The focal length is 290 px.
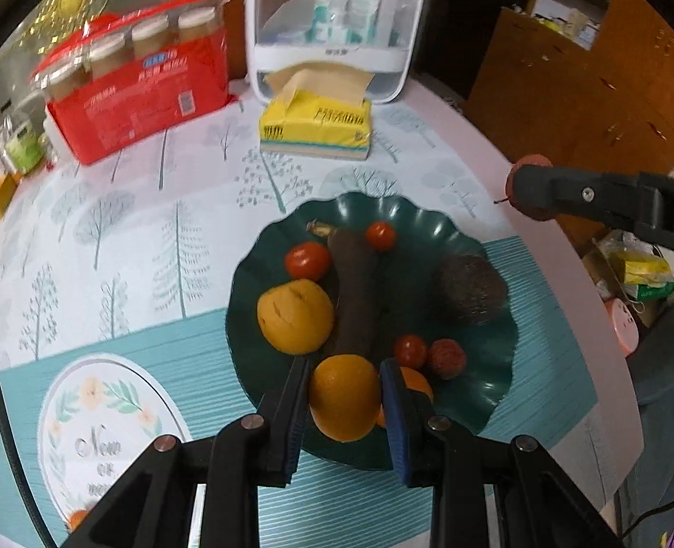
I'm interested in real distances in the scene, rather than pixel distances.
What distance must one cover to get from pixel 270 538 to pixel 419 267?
0.856ft

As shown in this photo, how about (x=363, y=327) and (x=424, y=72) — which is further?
(x=424, y=72)

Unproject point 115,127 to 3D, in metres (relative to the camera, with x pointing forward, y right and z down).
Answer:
(0.308, -0.334, -0.229)

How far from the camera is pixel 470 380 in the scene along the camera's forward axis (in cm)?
20.4

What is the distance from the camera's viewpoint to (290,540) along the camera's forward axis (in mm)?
143

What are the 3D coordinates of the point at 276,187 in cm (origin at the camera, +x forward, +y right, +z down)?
(31.2, -6.7, -9.6)

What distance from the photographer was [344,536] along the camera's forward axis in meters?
0.15

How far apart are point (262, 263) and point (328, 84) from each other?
232mm

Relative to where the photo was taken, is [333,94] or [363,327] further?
[333,94]

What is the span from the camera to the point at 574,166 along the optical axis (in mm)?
1137

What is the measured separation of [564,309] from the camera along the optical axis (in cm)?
26.5

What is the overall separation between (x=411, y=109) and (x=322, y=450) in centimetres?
51.5

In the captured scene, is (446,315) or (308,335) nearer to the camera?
(308,335)

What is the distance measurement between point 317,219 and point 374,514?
0.25m

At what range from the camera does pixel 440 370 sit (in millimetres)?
197

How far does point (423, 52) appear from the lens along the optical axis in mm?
2325

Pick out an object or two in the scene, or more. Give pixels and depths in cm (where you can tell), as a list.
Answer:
- small orange [75, 518]
- dark round fruit [470, 290]: 20.2 cm
- dark long fruit [353, 299]: 20.7 cm
- dark green scalloped plate [490, 390]: 19.3 cm
- lychee [446, 358]: 19.8 cm
- yellow fruit [294, 321]: 18.1 cm

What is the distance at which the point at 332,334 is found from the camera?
0.20 m
